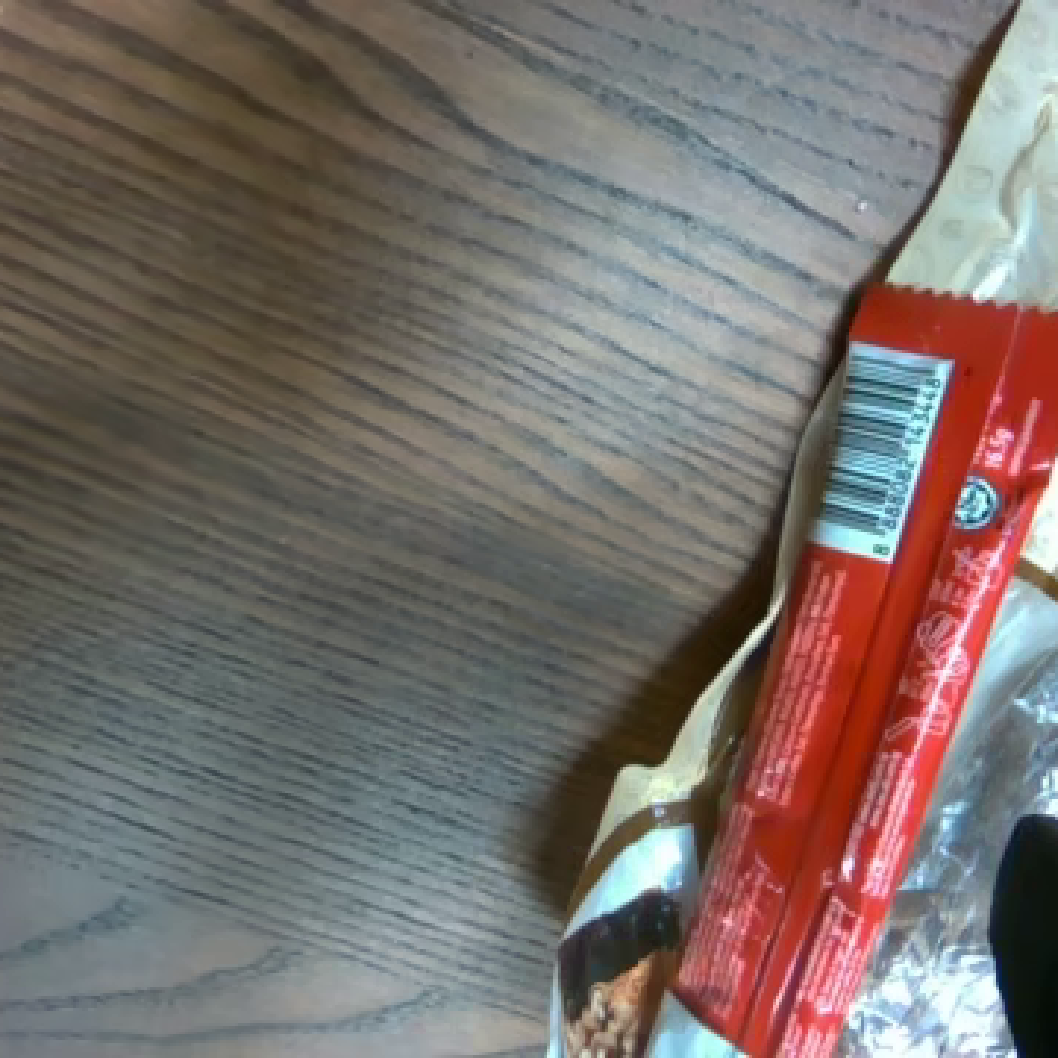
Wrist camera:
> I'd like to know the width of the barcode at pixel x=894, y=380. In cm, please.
1.3 centimeters wide.
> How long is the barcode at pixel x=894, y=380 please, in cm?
Approximately 3.2 centimeters.
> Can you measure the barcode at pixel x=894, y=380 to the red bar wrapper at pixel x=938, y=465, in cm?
~1.5 centimeters
